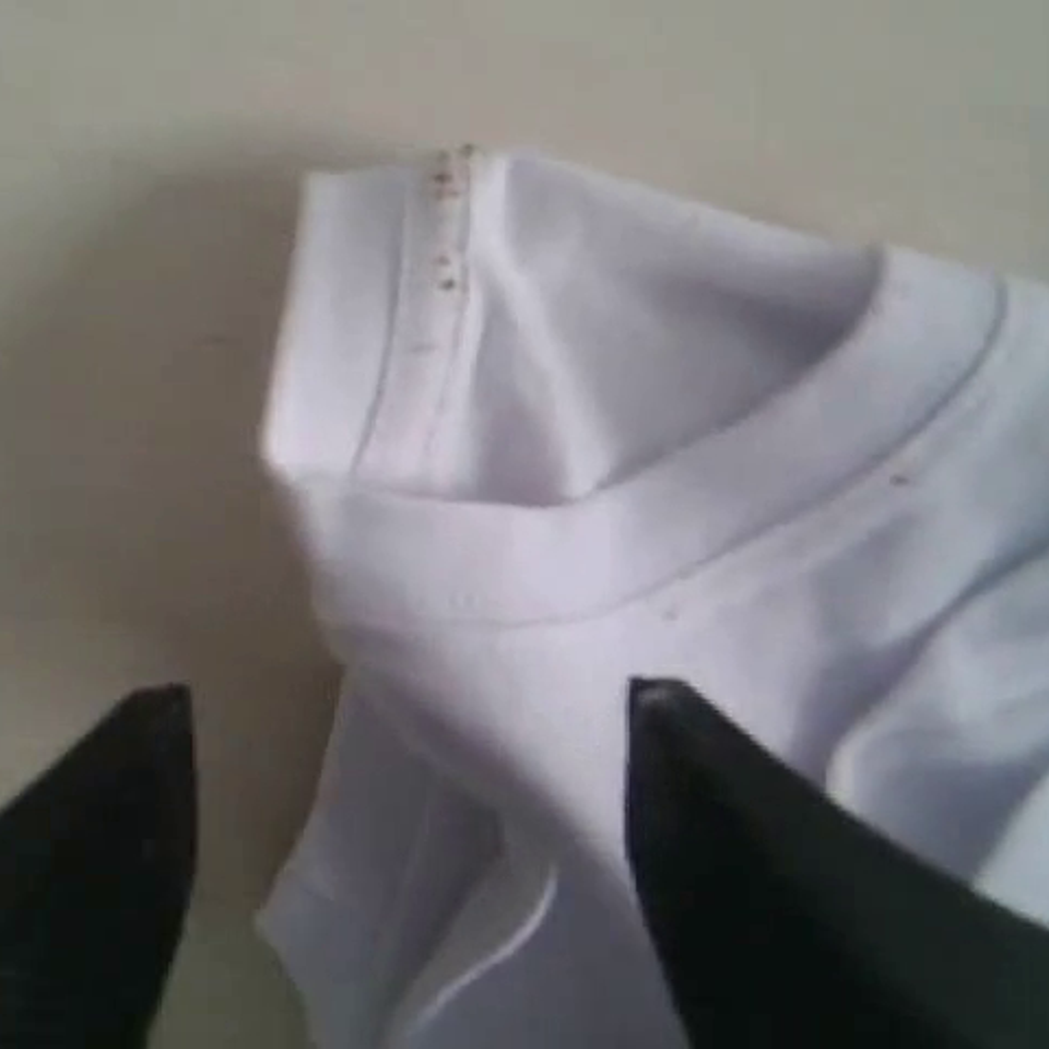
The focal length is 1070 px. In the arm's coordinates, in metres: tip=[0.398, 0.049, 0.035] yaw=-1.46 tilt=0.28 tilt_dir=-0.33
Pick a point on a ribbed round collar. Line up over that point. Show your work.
Ribbed round collar: pixel (731, 512)
Spot straight below the gripper: (365, 636)
Gap right in the picture ≈ 0.066 m
Gap up in the picture ≈ 0.018 m
Picture right, in the arm's axes = (cos(yaw), sin(yaw)) = (cos(-1.46), sin(-1.46)) = (0.111, -0.994)
Picture up, in the arm's axes = (-sin(yaw), cos(yaw)) = (0.994, 0.111)
Move = gap right · picture right + gap up · picture up = 0.066 · (0.111, -0.994) + 0.018 · (0.994, 0.111) = (0.025, -0.064) m
Target = tip + move = (0.398, 0.049) + (0.025, -0.064) = (0.423, -0.015) m
Length of the move = √(0.025² + (-0.064)²) = 0.069 m
Lined up already (within 0.02 m)? 0.069 ≥ 0.02, so no
